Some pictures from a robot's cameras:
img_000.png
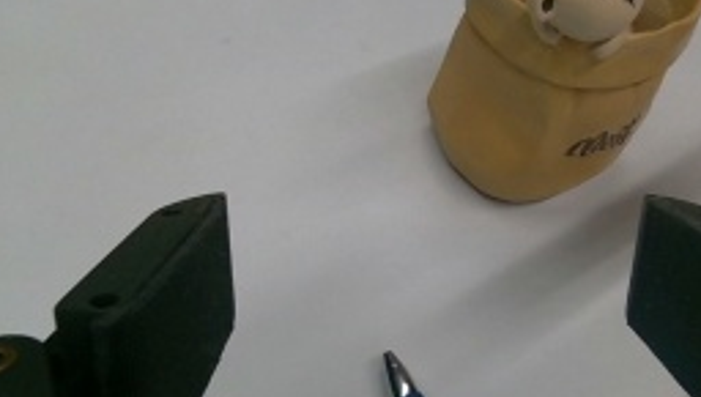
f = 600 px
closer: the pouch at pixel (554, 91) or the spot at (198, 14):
pouch at pixel (554, 91)
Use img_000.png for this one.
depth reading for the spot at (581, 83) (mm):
182
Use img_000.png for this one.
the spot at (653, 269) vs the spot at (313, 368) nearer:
spot at (653, 269)
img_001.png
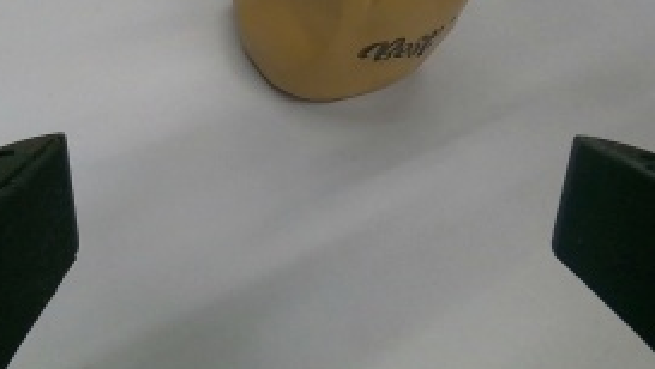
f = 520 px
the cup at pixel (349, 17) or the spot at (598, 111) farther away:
spot at (598, 111)
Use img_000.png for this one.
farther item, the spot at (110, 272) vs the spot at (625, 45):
spot at (625, 45)
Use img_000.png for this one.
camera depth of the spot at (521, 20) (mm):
180
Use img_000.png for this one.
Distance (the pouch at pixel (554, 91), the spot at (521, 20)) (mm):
25
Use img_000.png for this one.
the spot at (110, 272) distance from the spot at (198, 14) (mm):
238
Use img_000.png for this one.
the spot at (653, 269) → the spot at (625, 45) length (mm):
103
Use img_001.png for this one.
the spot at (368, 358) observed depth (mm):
163
